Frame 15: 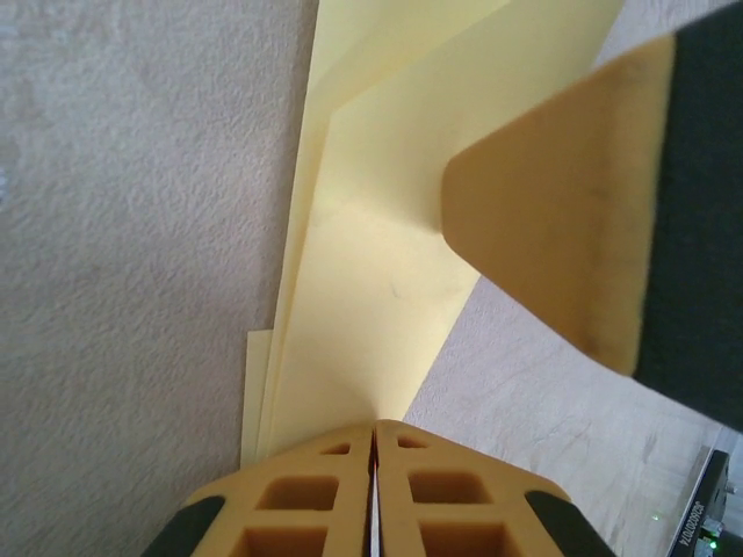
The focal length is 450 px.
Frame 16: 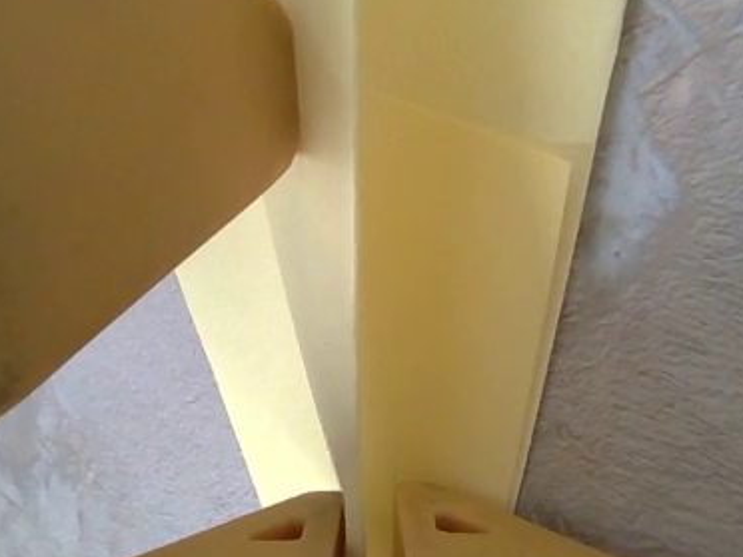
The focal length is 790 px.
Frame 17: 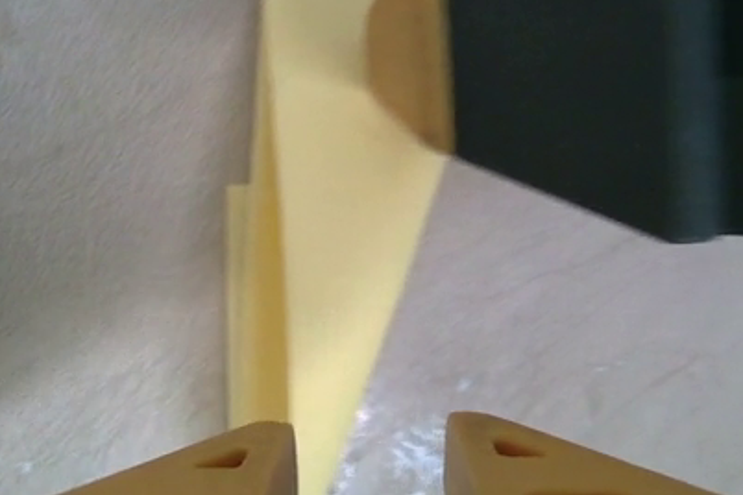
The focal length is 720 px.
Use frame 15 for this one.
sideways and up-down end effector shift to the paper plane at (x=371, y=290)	right by 0.0 in, up by 1.2 in
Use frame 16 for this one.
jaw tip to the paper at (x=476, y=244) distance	1.5 in
